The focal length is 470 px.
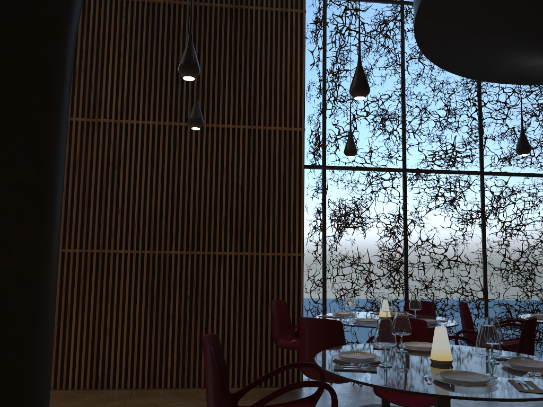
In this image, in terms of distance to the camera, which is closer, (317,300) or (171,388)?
(171,388)

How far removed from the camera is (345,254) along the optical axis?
24.8 ft

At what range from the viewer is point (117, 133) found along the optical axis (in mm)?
6913

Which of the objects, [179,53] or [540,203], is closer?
[179,53]

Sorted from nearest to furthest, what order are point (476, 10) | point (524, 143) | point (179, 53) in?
point (476, 10) → point (524, 143) → point (179, 53)

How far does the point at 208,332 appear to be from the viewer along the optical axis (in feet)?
22.3

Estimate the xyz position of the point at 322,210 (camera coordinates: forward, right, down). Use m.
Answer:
(7.17, 0.78, -0.08)

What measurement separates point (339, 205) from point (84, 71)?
4350 mm

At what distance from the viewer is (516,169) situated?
802cm

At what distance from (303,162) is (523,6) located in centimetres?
364

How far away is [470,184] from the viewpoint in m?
7.51

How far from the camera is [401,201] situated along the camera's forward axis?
775 cm

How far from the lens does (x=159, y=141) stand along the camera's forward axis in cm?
702

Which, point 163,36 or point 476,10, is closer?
point 476,10

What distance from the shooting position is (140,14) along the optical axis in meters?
7.14

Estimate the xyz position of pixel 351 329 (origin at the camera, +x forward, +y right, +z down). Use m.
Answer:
(7.45, 1.27, 1.80)

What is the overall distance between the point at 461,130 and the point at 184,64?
5.68 m

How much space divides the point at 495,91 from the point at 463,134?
38.5 inches

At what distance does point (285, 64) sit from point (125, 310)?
441cm

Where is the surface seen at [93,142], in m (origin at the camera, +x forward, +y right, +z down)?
(6.91, -2.62, -1.08)

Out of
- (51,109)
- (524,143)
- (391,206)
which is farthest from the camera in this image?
(391,206)

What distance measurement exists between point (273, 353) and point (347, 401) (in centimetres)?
127

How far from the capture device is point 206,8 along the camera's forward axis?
731 centimetres
